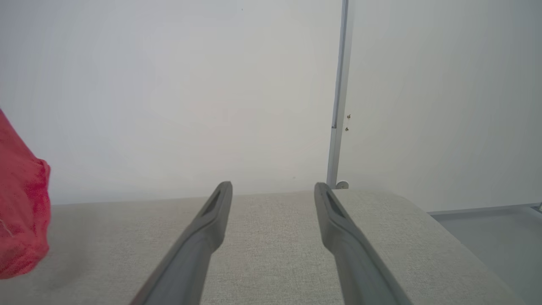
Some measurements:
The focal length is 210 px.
Let me know the depth of the thin metal post at (x=338, y=106). Give it in cm.
59.7
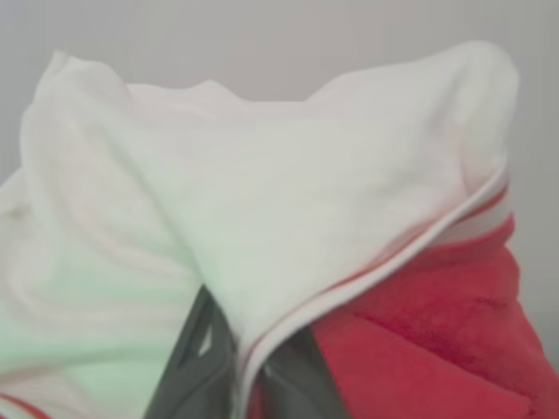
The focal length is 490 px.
Let me know the depth of the point at (x=555, y=332). Give it in cm.
58.5
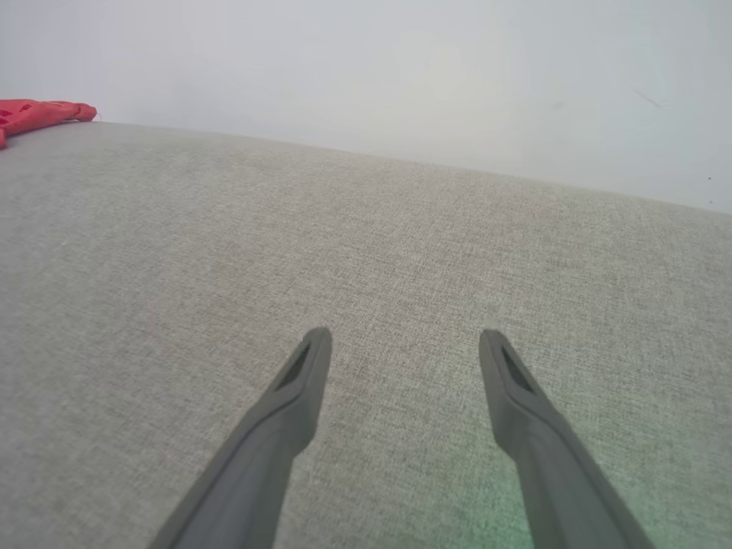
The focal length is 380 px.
Let me know the depth of the pale wall at (x=447, y=75). Give it in cm.
37.3
